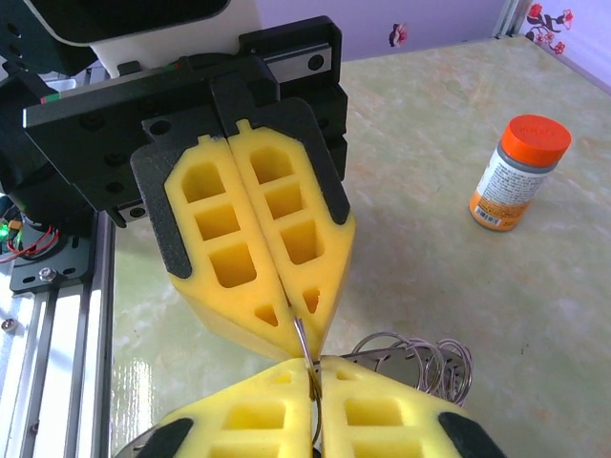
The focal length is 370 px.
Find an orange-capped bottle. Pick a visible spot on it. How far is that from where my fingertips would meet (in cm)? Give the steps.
Where the fingertips would meet: pixel (315, 375), depth ≈ 9.3 cm
Orange-capped bottle: pixel (529, 152), depth ≈ 31.1 cm
Ahead = object depth − fingertip depth = 31.1 − 9.3 = 21.8 cm
Right of the fingertips ≈ 18.5 cm
Down from the fingertips ≈ -10.2 cm
Straight-line distance = √(ahead² + right² + down²) = √(21.8² + 18.5² + (-10.2)²) = 30.4 cm
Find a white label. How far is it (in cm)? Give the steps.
Pixel: (506, 185)
Edge pixels: (484, 172), (536, 192)
Apparent span = √((536 − 484)² + (192 − 172)²) = 56 px
True span ≈ 4.9 cm
Depth = focal length × true span ÷ apparent span = 370 × 4.9 ÷ 56 = 32.4 cm
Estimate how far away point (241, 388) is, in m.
0.07
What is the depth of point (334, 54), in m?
0.14
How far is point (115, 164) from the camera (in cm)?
12.3
